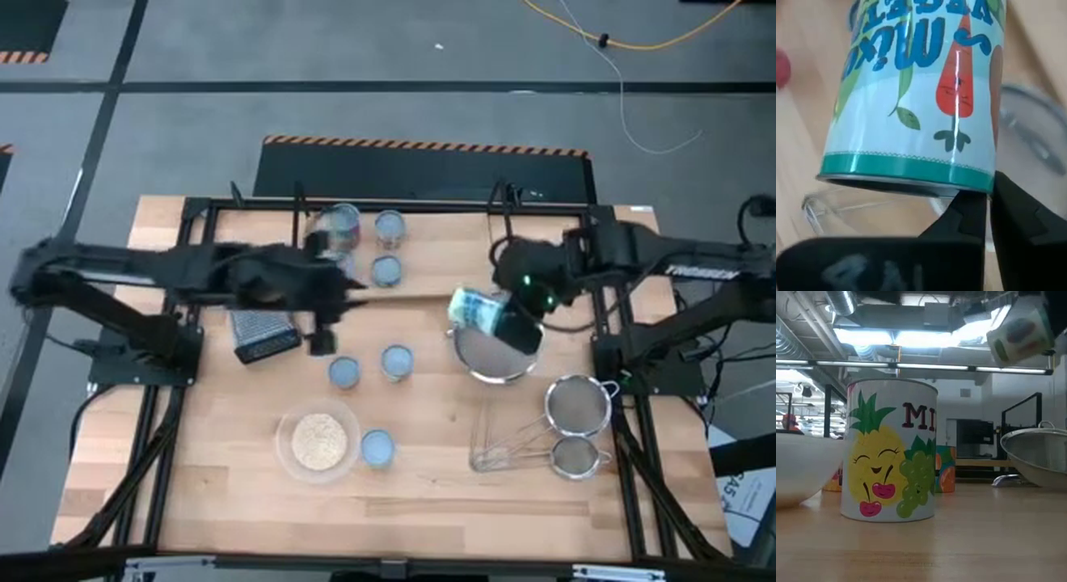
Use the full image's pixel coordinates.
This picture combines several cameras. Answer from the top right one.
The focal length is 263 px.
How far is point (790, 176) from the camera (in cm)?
33.7
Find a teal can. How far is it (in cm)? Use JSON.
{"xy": [918, 89], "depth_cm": 7.9}
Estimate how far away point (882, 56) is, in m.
0.083
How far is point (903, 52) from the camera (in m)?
0.082
